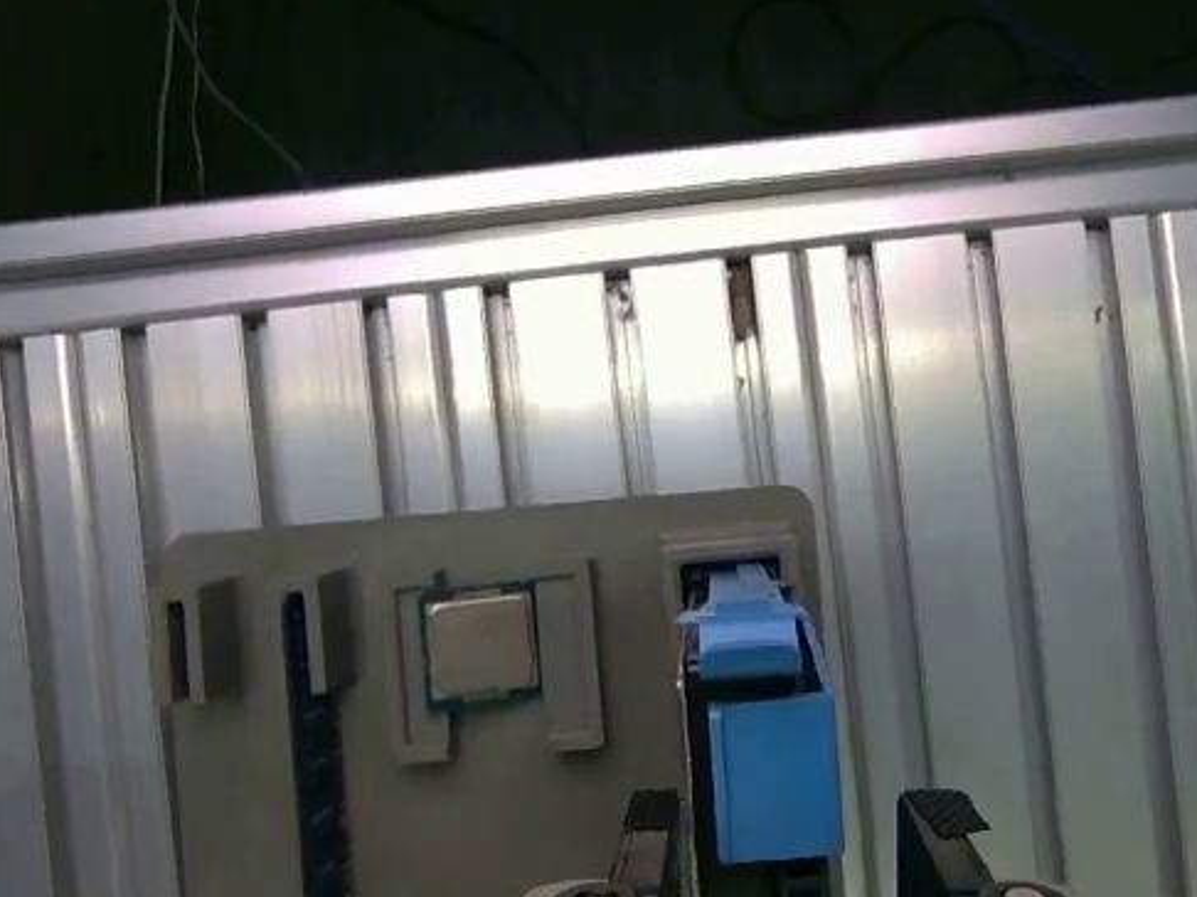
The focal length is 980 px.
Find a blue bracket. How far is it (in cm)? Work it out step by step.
Pixel: (767, 691)
Edge pixels: (708, 724), (834, 702)
Size in pixels = sqrt((834 - 708)^2 + (724 - 702)^2) = 128 px
True size: about 2.1 cm
Depth = focal length * true size / size in pixels = 980 * 2.1 / 128 = 16.1 cm
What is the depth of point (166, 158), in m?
1.162
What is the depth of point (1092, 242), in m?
0.330
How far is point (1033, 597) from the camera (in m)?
0.323
